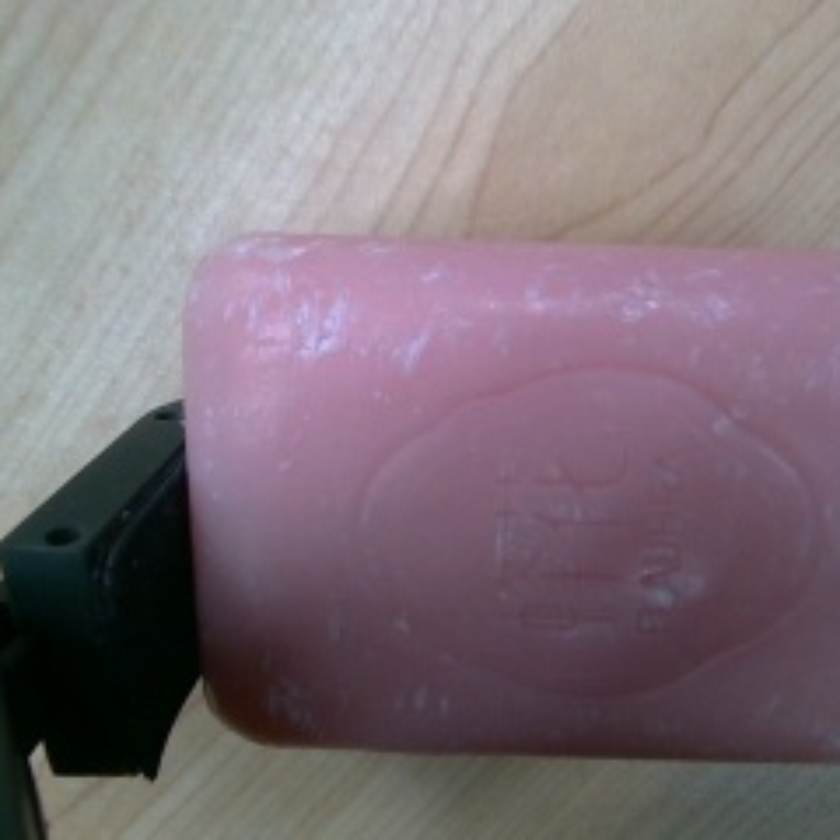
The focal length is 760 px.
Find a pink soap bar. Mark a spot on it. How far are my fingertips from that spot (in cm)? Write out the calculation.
Where the fingertips would meet: at (544, 470), depth ≈ 11.4 cm
Pink soap bar: at (589, 470), depth ≈ 6.8 cm
Forward = object depth − fingertip depth = 6.8 − 11.4 = -4.6 cm
Right of the fingertips ≈ 0.0 cm
Down from the fingertips ≈ -0.3 cm
Straight-line distance = √(forward² + right² + down²) = √((-4.6)² + 0.0² + (-0.3)²) = 4.6 cm
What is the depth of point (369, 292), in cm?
6.7
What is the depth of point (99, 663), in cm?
6.6
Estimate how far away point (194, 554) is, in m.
0.08
